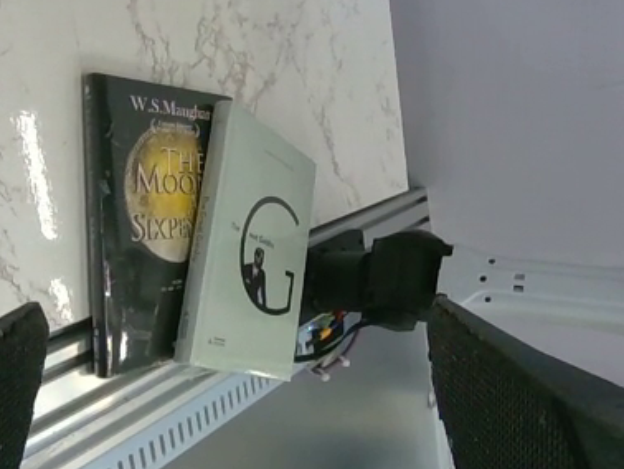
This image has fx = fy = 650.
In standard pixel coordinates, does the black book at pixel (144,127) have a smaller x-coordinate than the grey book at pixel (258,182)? yes
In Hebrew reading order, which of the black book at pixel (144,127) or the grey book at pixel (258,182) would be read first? the grey book
